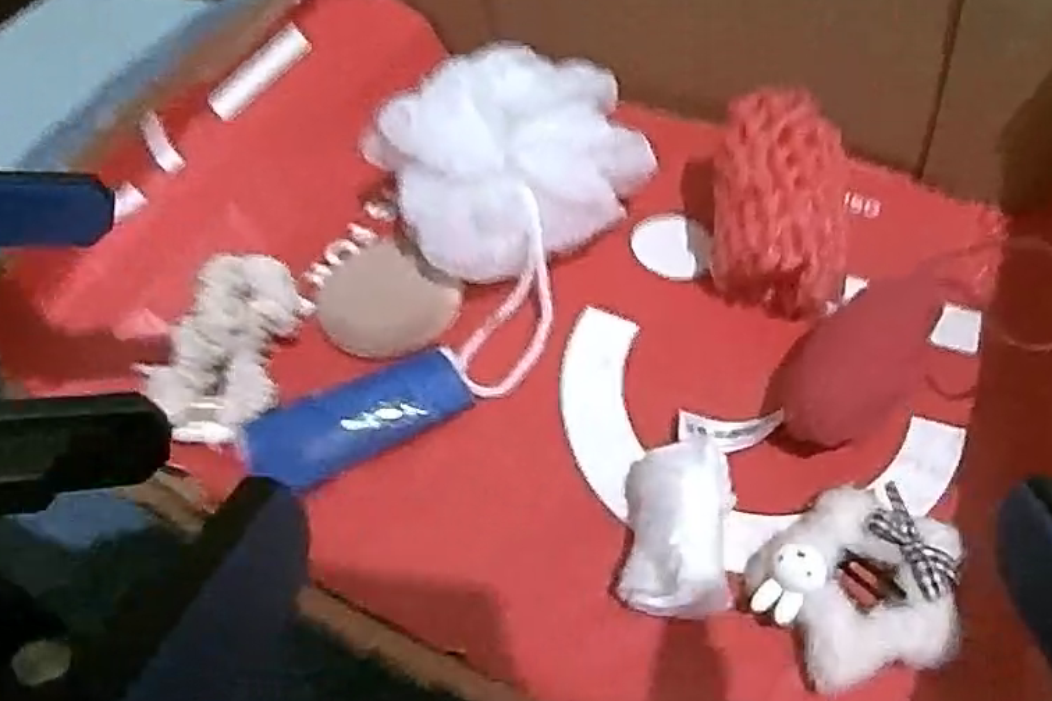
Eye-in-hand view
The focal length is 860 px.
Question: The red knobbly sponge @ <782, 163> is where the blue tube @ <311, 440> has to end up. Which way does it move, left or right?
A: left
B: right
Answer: B

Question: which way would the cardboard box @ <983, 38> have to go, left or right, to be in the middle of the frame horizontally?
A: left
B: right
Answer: A

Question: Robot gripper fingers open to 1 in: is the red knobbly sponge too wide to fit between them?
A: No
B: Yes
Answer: B

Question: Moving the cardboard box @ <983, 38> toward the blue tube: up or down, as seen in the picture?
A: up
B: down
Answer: B

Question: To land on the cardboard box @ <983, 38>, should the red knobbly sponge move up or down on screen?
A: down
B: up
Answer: B

